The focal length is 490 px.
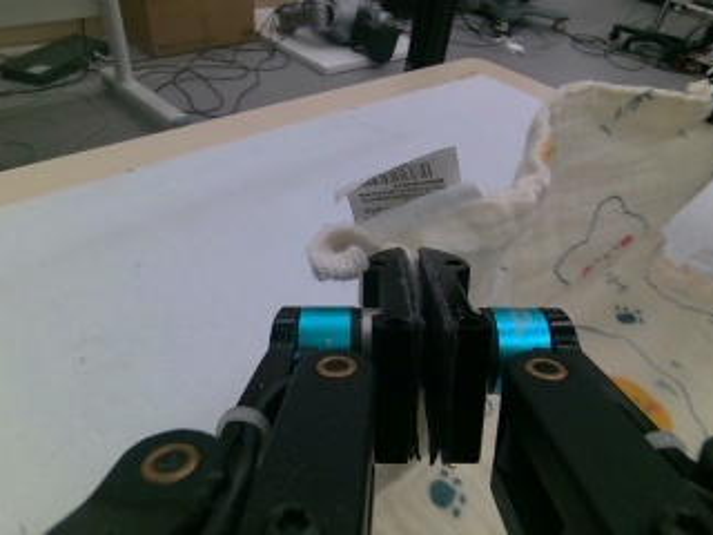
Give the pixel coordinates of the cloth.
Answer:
(607, 188)

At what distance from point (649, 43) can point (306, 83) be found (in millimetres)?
2314

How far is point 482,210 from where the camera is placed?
5.21 inches

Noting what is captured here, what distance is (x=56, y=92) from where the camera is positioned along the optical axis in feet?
5.753

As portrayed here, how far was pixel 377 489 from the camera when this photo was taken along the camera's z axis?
0.184m

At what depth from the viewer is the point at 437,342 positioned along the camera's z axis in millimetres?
80

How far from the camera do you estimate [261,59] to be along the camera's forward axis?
2.208 m

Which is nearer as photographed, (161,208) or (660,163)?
(660,163)

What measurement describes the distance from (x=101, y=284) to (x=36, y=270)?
0.116 feet

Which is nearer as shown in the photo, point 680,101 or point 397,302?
point 397,302

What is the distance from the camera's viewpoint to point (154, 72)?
6.476ft

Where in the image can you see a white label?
[404, 181]

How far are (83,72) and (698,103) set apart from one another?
7.172ft

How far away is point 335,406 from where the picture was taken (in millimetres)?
62

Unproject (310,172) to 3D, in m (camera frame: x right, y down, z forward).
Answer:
(-0.032, -0.067, 0.346)

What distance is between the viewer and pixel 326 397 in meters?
0.063

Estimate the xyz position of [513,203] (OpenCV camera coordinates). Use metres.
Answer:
(0.044, -0.018, 0.134)

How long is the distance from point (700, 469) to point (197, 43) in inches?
97.64
